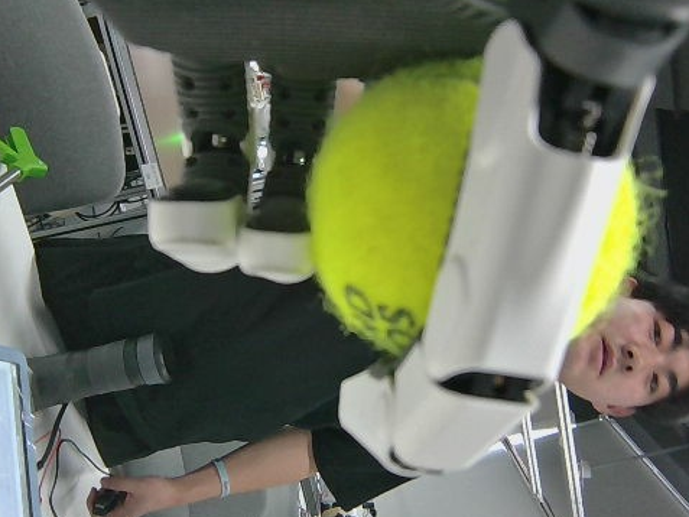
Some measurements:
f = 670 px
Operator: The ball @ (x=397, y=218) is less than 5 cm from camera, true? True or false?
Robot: False
